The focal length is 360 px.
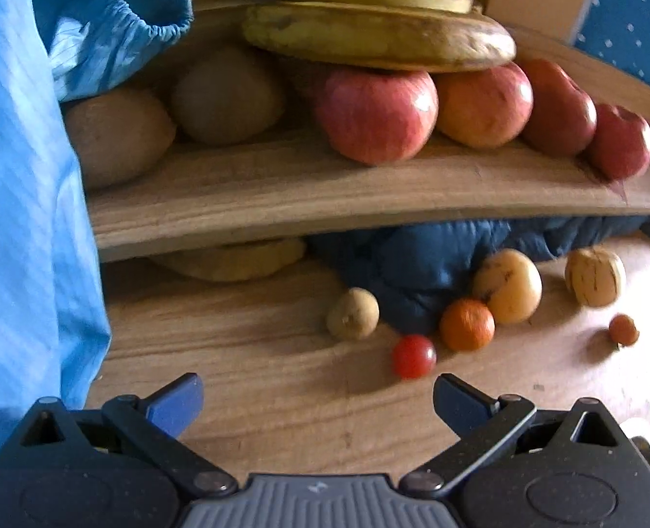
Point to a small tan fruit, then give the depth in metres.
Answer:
(353, 312), 0.188 metres

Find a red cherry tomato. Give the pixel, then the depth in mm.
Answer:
(414, 356), 182 mm

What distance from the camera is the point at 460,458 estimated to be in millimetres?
64

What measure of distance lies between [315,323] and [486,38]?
17.7 centimetres

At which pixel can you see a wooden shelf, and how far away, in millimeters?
(315, 195), 172 millimeters

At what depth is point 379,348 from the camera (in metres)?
0.20

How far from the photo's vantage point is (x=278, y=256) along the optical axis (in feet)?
0.69

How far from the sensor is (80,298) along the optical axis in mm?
141

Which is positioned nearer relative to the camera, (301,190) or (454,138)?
(301,190)

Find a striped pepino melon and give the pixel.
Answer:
(595, 276)

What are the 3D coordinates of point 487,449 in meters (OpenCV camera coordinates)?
(0.036, 0.040, 0.065)

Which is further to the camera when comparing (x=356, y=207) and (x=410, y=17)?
(x=356, y=207)

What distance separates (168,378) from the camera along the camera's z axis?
18.0 centimetres

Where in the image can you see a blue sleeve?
[0, 195]

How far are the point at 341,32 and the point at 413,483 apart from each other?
0.15 meters

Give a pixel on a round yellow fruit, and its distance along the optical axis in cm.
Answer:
(507, 286), 19.5 cm

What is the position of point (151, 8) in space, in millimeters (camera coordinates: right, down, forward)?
(-77, -118, 120)

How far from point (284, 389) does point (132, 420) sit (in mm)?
116

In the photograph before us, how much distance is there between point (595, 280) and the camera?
0.20 metres

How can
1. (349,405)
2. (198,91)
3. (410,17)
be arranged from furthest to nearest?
(349,405) > (198,91) > (410,17)

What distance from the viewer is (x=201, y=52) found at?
154mm

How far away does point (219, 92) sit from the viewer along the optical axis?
158 millimetres

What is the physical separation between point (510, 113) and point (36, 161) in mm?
226
